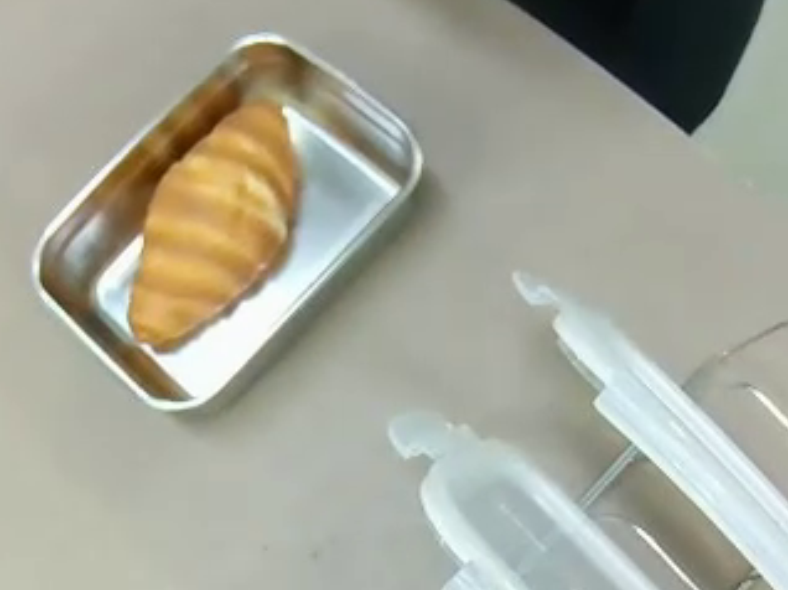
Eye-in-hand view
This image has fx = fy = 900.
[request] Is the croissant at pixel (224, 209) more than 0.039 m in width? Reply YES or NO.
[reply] YES
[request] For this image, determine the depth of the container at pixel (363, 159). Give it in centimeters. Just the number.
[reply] 47.1
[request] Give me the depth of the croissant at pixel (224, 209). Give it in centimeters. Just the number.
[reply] 43.8
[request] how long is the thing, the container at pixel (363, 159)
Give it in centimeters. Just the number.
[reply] 19.3
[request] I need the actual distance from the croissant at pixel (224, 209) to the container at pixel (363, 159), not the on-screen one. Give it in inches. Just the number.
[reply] 3.4
